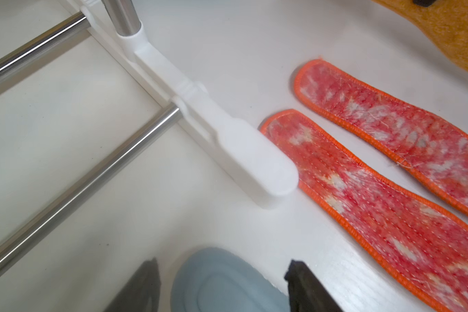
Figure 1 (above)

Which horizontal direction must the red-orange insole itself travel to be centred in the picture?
left

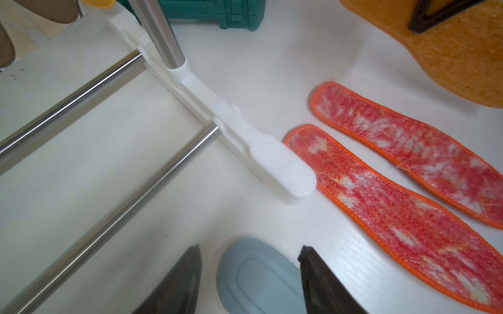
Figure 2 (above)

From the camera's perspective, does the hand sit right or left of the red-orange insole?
left

